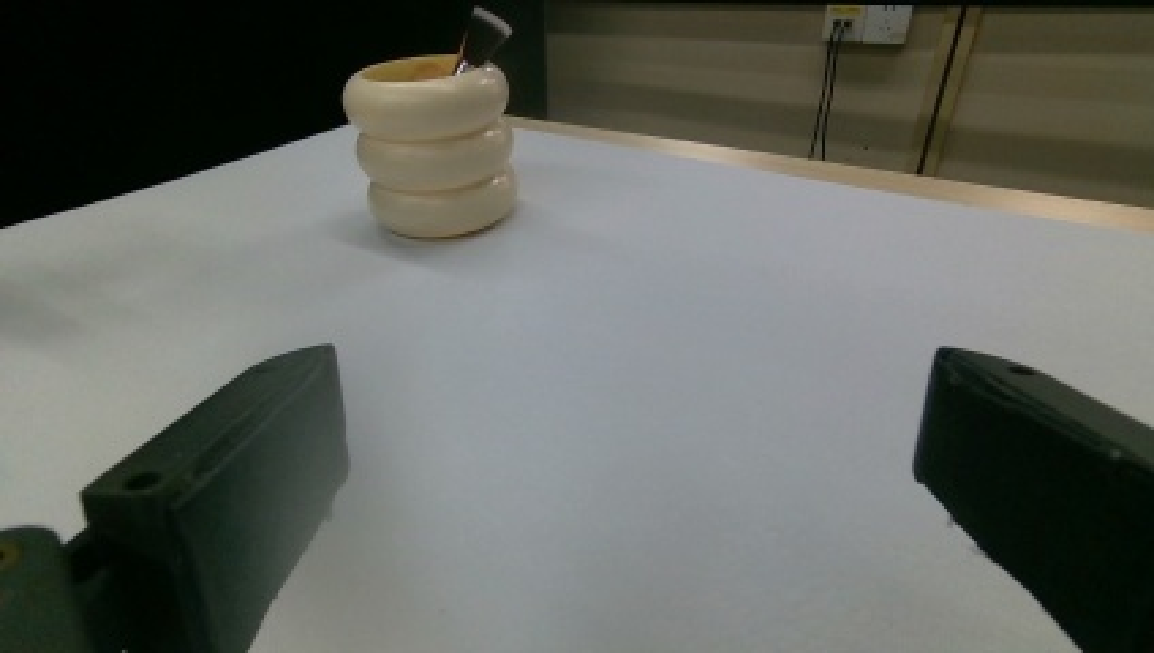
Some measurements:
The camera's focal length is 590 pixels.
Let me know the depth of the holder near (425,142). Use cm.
35.0 cm
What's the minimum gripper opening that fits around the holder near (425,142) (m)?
0.099 m
